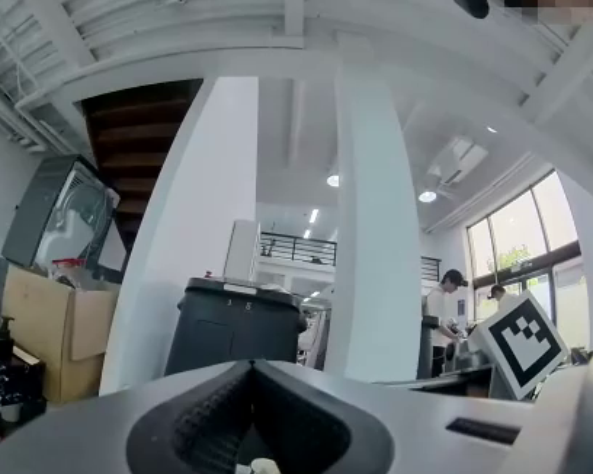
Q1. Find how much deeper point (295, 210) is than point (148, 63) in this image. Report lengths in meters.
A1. Around 5.33 metres

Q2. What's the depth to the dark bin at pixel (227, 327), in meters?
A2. Around 0.79 metres

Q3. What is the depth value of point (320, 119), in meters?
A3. Around 4.55 metres

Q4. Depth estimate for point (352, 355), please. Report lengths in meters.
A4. Around 0.53 metres

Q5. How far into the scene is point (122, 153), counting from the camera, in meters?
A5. Around 1.76 metres

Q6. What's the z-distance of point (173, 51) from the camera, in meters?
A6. Around 1.07 metres

